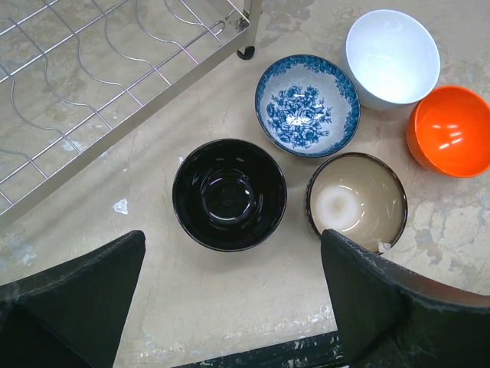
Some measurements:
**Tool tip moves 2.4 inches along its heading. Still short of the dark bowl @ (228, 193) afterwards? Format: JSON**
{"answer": true}

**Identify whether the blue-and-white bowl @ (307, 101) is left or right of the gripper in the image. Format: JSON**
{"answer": "right"}

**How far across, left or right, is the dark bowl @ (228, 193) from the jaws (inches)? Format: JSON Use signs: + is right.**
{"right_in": -0.6}

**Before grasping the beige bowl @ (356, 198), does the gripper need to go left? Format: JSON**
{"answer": false}

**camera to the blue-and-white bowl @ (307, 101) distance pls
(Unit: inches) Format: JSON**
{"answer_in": 14.6}

